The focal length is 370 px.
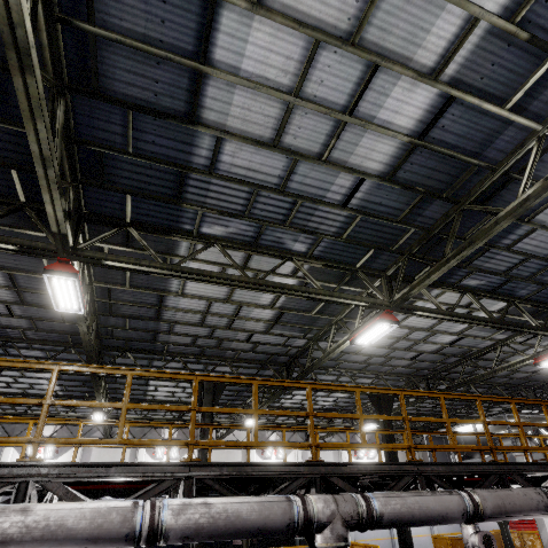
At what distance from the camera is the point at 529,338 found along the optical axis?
47.4 ft

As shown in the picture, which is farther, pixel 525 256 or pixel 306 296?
pixel 525 256

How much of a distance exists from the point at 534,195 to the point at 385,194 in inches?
102

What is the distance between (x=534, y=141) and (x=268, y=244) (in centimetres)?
558

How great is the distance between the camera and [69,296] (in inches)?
315

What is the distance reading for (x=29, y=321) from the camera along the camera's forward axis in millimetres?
12149

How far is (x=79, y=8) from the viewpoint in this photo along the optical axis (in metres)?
5.00

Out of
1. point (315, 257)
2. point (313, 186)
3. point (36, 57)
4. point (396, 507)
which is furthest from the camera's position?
point (315, 257)

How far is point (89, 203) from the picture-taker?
307 inches

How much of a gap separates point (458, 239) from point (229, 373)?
462 inches

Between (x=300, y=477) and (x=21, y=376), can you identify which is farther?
(x=21, y=376)

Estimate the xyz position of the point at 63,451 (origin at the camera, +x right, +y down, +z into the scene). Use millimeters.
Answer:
(-14016, 11891, 24016)

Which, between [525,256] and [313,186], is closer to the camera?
[313,186]

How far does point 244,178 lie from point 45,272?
167 inches

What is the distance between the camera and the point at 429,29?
17.1 ft

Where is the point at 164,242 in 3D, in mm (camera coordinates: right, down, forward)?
(-2593, -712, 8902)

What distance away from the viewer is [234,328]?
13.0 meters

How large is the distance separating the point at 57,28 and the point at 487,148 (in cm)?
701

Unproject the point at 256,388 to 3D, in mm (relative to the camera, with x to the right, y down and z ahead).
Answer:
(-296, 1955, 6103)

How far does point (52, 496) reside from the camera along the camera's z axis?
595cm

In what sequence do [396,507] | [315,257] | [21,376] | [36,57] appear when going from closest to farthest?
[36,57]
[396,507]
[315,257]
[21,376]

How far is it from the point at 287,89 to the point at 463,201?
4.46 m

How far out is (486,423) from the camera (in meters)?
7.30
